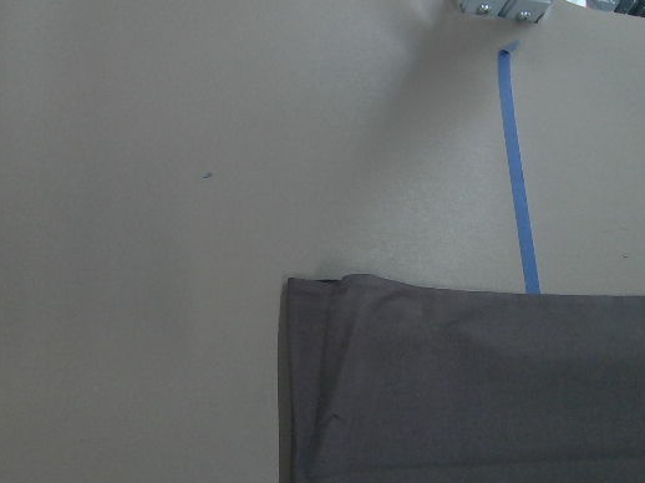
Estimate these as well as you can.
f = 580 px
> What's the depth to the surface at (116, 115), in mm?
356 mm
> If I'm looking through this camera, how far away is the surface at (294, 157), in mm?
373 mm
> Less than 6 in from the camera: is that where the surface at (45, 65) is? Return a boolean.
False
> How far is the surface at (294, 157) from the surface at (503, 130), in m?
0.156 m
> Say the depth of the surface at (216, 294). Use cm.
33.0 cm
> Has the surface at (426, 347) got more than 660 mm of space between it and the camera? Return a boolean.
False
